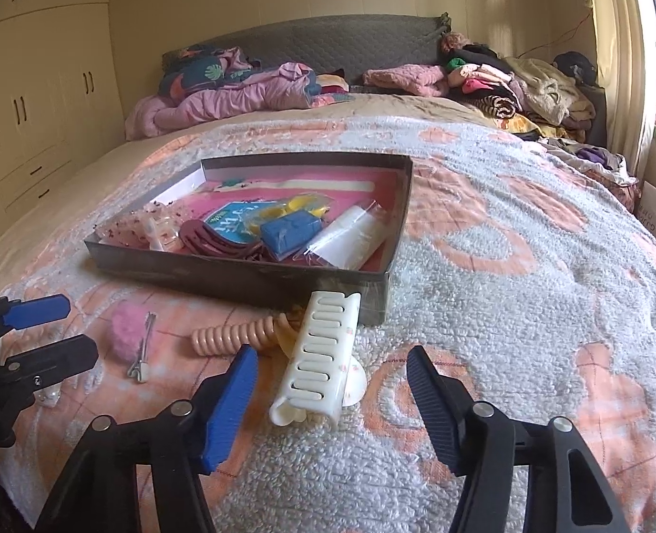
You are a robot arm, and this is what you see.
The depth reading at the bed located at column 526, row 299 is 166 millimetres.
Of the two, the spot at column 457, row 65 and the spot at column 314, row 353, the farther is the spot at column 457, row 65.
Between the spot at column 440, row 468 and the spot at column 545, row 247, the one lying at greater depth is the spot at column 545, row 247.
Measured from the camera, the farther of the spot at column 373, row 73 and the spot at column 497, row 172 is the spot at column 373, row 73.
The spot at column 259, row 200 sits 323 millimetres from the camera.
